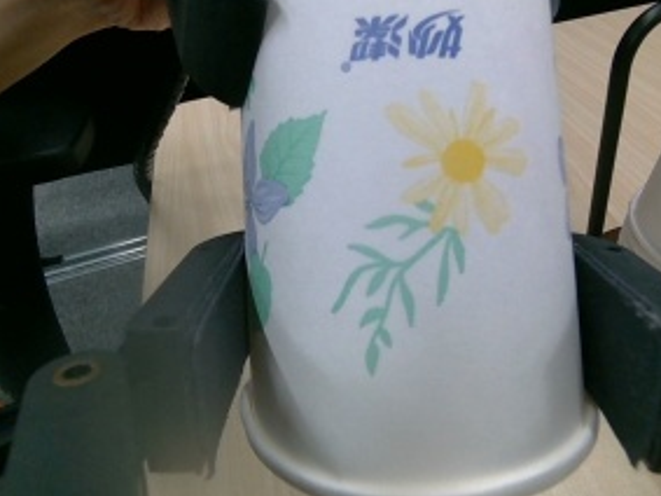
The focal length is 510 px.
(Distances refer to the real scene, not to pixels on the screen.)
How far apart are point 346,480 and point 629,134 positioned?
34.6cm

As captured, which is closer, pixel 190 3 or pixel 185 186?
pixel 190 3

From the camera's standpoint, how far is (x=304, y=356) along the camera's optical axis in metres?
0.07

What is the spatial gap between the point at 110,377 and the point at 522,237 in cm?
5.7

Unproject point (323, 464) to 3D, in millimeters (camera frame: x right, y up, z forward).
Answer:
(-1, -31, 74)

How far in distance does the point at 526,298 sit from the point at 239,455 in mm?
167

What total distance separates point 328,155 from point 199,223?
26.3cm

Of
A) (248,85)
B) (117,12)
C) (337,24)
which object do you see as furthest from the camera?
(117,12)

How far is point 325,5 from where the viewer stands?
2.48 inches

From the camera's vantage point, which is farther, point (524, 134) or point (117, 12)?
point (117, 12)

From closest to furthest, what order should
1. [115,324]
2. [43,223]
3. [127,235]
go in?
[115,324] → [127,235] → [43,223]

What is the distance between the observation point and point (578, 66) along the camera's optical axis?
1.328ft

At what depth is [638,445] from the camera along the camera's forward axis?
0.07 m

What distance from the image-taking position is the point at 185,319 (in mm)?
70

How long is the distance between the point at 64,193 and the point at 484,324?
5.638 ft

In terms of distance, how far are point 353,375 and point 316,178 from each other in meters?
0.03

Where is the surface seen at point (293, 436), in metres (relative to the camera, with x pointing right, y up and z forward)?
(-0.005, -0.028, 0.077)

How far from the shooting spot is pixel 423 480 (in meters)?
0.07

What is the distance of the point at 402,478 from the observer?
0.230ft

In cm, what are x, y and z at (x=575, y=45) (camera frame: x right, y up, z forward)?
(21.8, 18.0, 43.3)

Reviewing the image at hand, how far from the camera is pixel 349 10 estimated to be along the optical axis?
6.2 centimetres

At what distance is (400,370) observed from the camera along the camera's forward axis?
0.226 feet

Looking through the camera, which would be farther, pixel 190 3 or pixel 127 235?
pixel 127 235
